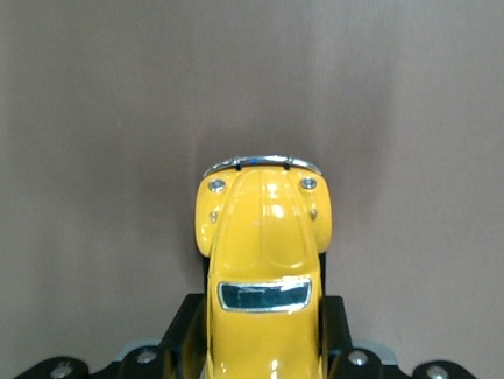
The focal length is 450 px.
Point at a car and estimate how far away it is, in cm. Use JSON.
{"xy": [261, 308], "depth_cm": 13.6}
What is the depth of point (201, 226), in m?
0.148
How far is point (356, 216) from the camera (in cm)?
17.2
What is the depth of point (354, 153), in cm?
16.8
